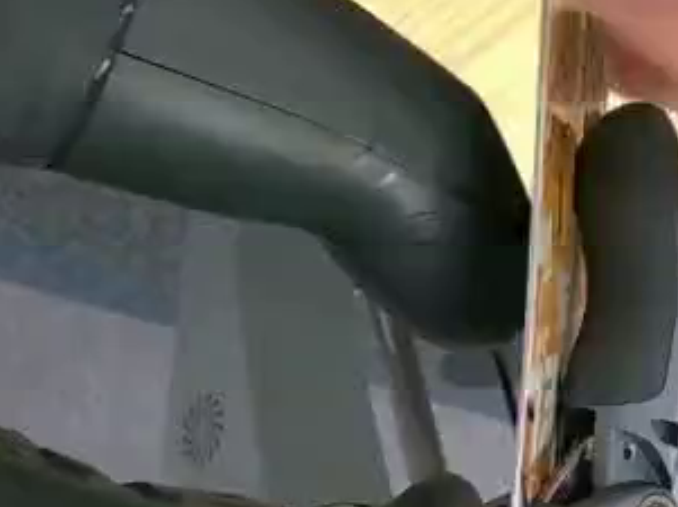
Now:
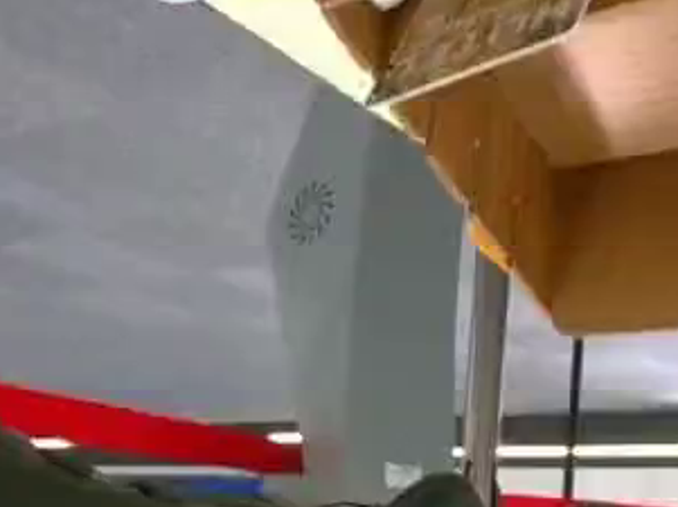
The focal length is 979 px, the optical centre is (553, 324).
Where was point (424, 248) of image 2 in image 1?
[337, 426]
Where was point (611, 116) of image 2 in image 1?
out of view
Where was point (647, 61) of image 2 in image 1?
out of view
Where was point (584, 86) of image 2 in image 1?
out of view
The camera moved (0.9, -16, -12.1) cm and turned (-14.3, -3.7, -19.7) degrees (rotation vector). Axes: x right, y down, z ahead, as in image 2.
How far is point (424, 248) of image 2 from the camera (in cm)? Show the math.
Same point in image 1: (337, 426)
Lens distortion: small
With the camera's turn undone = (337, 426) rotated by (14.3, 3.7, 19.7) degrees = (419, 117)
Disparity in y = 117 - 248 = -131 px
Pixels from centre = 117 - 324 = -207 px
Depth = (focal length * move down - pixels from centre * move ahead) / disparity = (979 * (-16) - (-207) * (-12.1)) / (-131) = (-15664 - 2504.7) / (-131) = -18168.7 / (-131) = 138.7 cm
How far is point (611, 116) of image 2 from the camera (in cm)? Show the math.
Same point in image 1: out of view, so can't triangulate
Estimated depth ~ 31.6 cm
